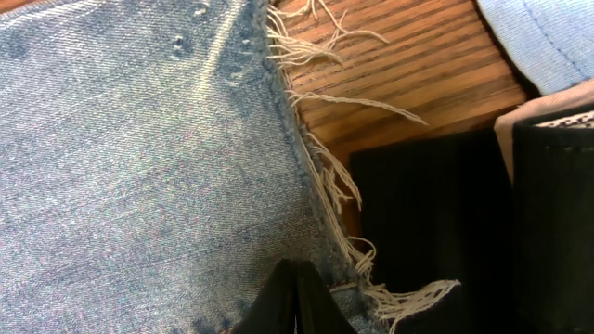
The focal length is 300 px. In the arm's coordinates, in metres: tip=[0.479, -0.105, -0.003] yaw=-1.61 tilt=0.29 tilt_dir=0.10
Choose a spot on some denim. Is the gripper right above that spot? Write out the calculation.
Denim: pixel (160, 199)
Going straight down, the gripper lands at: (293, 274)
Error right in the image ≈ -0.042 m
Error up in the image ≈ 0.023 m
Image right, in the arm's axes = (cos(yaw), sin(yaw)) = (cos(-1.61), sin(-1.61)) = (-0.039, -0.999)
Image up, in the arm's axes = (-sin(yaw), cos(yaw)) = (0.999, -0.039)
Move = error right × image right + error up × image up = -0.042 × (-0.039, -0.999) + 0.023 × (0.999, -0.039) = (0.025, 0.041) m
Target = tip + move = (0.479, -0.105) + (0.025, 0.041) = (0.504, -0.064) m
Length of the move = √(0.025² + 0.041²) = 0.048 m
Lined up (within 0.02 m)? 0.048 ≥ 0.02, so no
